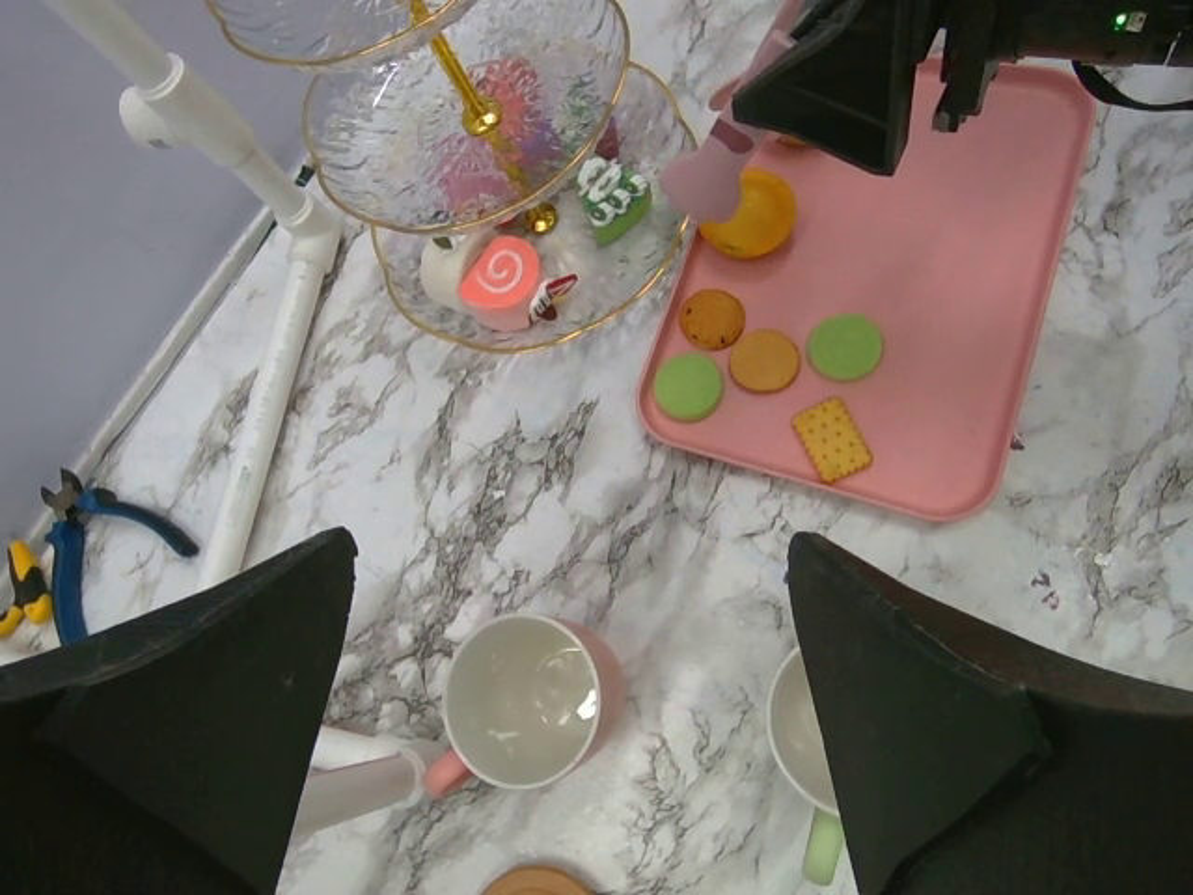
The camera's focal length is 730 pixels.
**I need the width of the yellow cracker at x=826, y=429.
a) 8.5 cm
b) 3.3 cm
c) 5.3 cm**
b

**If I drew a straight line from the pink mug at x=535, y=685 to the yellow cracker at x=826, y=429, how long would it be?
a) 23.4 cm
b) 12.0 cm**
a

